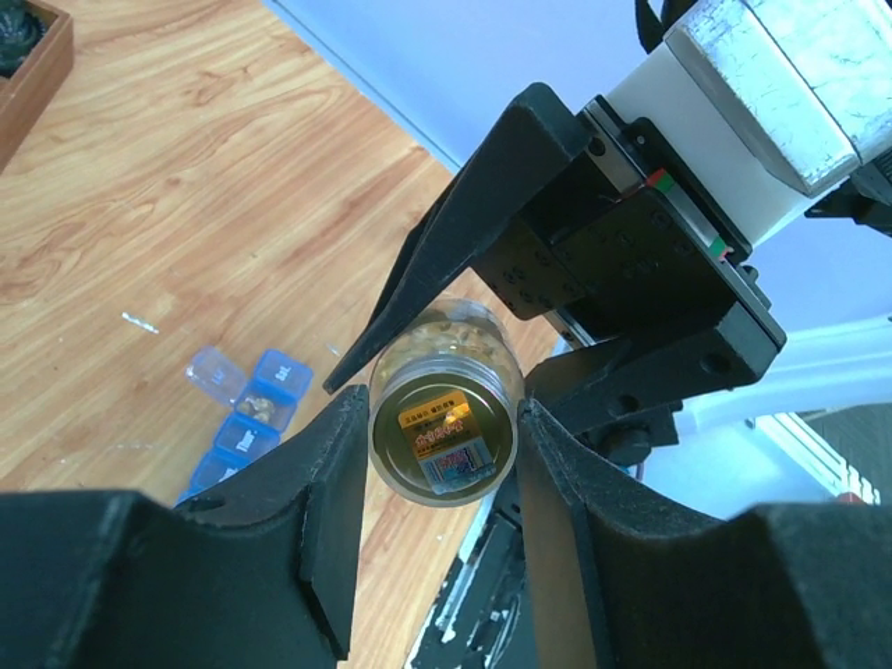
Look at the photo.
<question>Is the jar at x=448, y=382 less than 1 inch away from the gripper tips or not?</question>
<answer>yep</answer>
